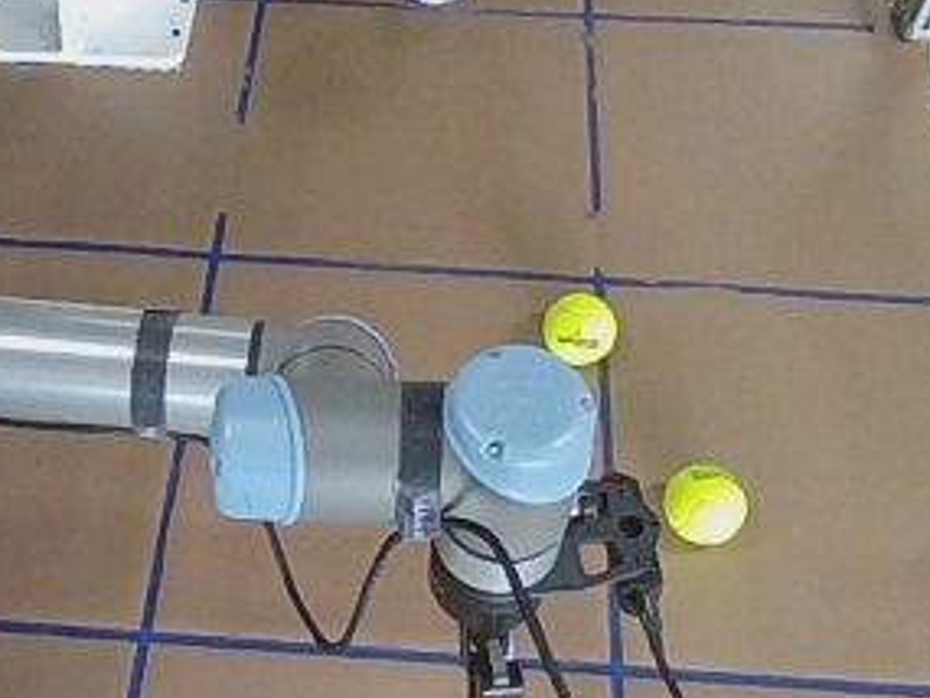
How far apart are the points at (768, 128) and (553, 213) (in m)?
0.283
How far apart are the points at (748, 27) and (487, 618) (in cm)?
98.4
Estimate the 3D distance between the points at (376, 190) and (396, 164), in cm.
4.5
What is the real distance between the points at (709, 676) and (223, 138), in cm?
75.2
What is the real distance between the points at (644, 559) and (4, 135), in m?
0.924
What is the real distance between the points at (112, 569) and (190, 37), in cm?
66.1
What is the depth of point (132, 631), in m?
1.026
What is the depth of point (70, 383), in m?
0.724
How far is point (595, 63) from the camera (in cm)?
141.8
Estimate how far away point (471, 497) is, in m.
0.603
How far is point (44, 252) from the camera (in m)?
1.258
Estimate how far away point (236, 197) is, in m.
1.302
